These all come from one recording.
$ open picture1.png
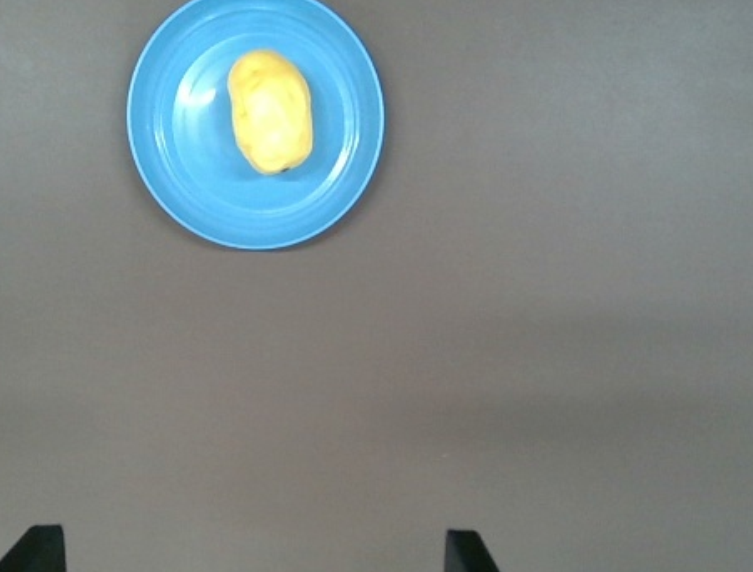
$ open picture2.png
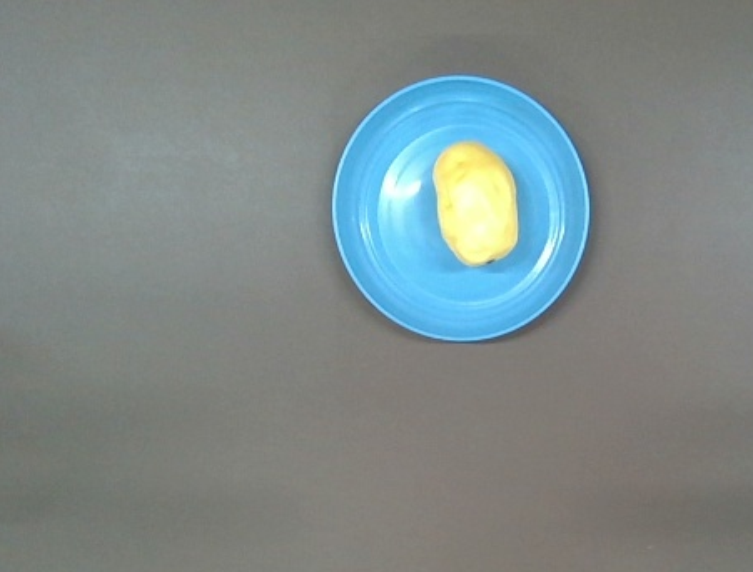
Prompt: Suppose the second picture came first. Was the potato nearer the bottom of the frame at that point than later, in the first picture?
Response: Yes.

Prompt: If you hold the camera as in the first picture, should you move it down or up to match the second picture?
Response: Up.

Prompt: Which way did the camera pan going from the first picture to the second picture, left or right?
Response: Left.

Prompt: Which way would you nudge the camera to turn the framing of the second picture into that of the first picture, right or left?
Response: Right.

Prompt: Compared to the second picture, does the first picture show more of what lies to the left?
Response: No.

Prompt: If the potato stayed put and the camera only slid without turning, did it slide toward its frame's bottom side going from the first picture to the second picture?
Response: No.

